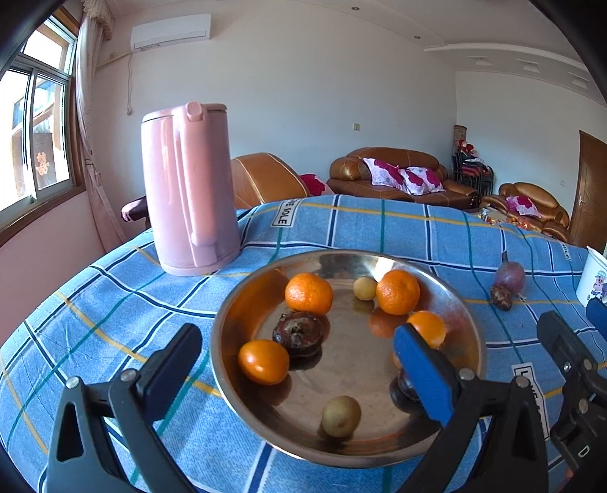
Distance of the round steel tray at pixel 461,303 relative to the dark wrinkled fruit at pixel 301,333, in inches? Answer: about 6.2 in
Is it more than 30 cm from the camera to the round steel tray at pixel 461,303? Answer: no
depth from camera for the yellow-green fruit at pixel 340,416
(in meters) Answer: about 0.127 m
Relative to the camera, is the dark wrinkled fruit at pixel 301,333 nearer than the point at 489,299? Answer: yes
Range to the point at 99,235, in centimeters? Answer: about 149.5 cm
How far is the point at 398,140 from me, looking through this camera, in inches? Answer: about 109.3 in
